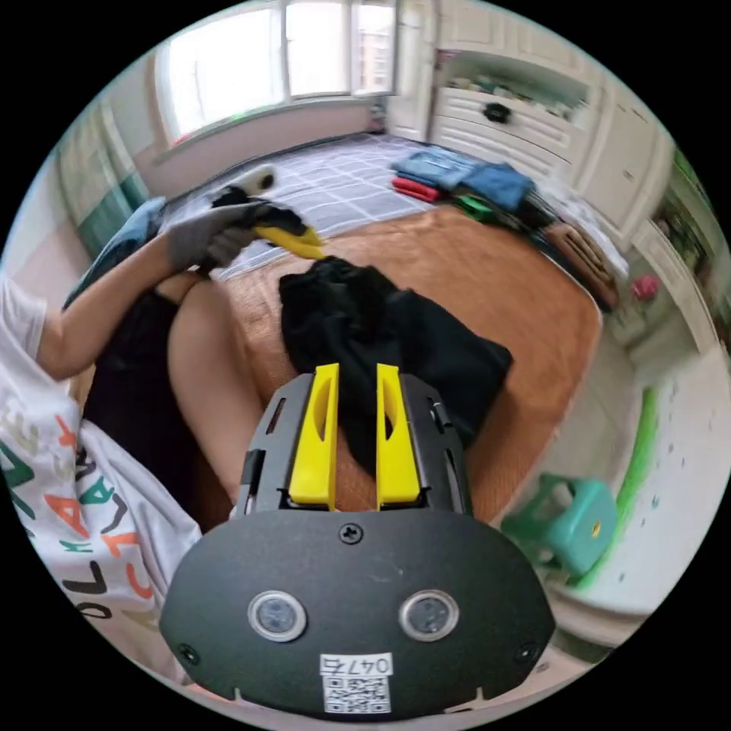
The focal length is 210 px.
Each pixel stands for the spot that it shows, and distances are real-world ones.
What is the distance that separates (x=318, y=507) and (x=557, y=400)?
1.552 ft

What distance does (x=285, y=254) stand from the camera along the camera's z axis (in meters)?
0.477

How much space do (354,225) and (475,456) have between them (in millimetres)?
646

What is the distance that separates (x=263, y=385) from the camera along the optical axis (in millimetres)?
330

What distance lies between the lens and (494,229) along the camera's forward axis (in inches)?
22.61

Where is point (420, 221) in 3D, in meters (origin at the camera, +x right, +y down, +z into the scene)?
(0.166, -0.468, 0.571)

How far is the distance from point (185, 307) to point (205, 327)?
4.7 cm

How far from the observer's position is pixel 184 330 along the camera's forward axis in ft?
0.749

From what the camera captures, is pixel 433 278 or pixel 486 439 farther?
pixel 433 278

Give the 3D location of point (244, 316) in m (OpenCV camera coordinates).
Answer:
(-0.254, -0.109, 0.384)

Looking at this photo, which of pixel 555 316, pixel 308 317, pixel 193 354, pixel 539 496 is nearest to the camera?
pixel 193 354

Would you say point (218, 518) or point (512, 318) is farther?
point (512, 318)

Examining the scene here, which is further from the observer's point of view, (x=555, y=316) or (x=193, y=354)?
(x=555, y=316)

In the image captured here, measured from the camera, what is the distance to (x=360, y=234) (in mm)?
524

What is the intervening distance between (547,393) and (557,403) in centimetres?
3.4

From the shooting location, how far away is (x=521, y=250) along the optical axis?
53.5 cm

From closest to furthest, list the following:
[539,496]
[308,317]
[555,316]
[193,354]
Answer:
[193,354], [308,317], [555,316], [539,496]

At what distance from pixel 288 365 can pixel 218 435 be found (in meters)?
0.158

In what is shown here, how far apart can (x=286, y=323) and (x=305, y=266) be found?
0.212 metres

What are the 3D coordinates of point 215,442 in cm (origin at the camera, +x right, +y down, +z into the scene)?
(-20.8, 9.8, 23.6)

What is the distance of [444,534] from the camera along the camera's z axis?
43 millimetres

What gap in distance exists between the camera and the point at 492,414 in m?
0.310

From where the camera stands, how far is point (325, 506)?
57mm
